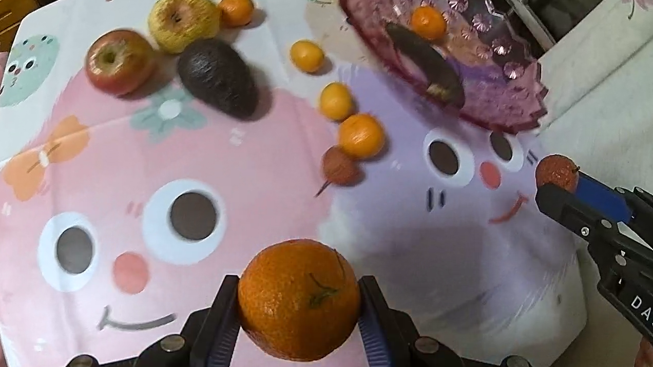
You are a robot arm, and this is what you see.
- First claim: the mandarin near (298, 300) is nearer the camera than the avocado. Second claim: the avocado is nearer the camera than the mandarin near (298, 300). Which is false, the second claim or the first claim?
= the second claim
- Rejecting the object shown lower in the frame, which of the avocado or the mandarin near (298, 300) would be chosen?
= the avocado
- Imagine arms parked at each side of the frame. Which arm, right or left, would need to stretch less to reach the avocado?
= left
